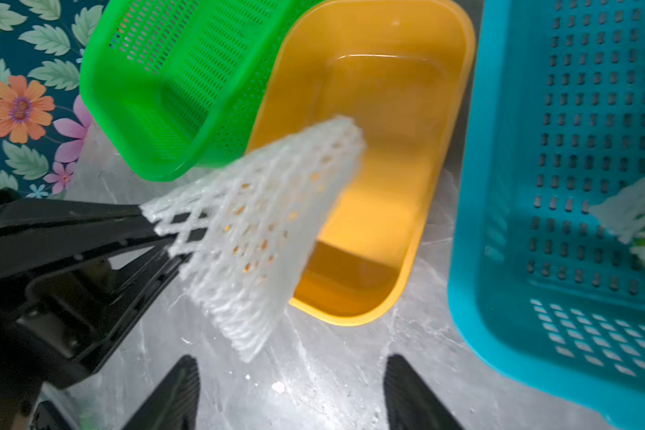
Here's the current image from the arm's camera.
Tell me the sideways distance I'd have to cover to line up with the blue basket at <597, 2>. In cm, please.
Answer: Roughly 24.2 cm right.
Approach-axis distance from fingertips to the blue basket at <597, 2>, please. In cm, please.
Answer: That'd be 21.5 cm.
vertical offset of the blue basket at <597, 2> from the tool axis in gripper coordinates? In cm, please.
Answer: It's 10.6 cm up in the gripper's frame.
